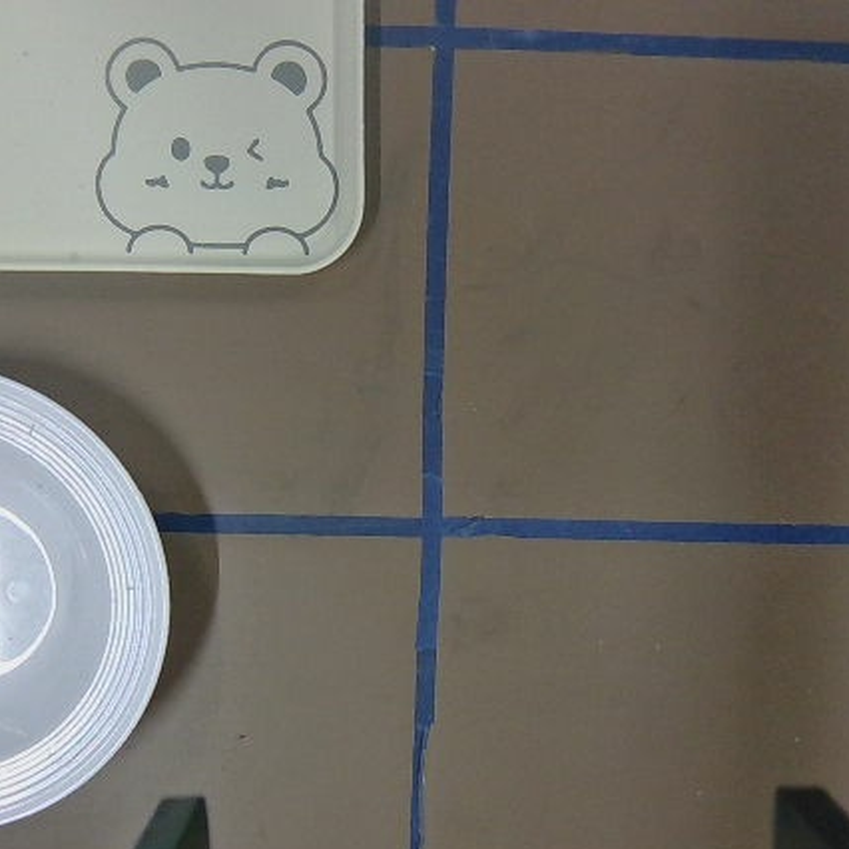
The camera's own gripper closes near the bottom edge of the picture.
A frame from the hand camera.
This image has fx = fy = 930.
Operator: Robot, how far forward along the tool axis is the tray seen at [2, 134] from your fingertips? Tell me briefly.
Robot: Still 304 mm.
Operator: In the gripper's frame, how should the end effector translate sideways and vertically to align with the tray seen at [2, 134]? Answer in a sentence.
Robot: You'd move 211 mm left and 190 mm up.
